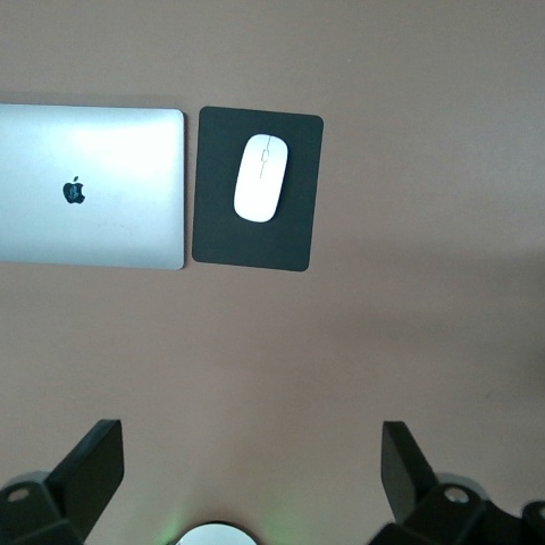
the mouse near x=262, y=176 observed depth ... 57.0 cm
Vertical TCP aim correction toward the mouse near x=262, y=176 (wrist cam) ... up
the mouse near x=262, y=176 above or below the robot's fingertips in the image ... above
